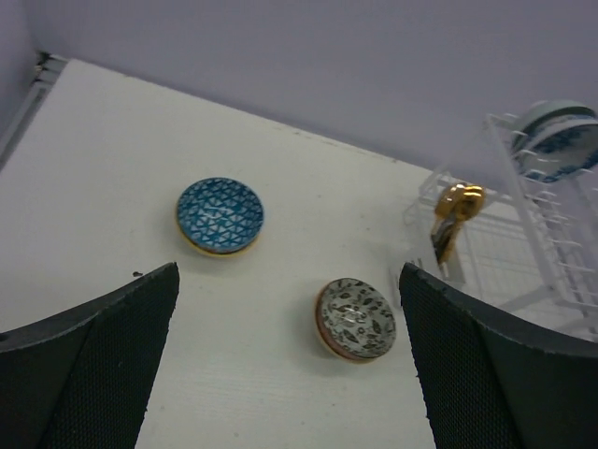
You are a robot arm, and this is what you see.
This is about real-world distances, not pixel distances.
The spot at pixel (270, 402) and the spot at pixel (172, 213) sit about 11.9 in from each other.
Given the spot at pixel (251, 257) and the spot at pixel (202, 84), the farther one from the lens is the spot at pixel (202, 84).
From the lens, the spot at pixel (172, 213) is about 21.5 in away.
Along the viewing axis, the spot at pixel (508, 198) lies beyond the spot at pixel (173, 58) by 10.6 in.
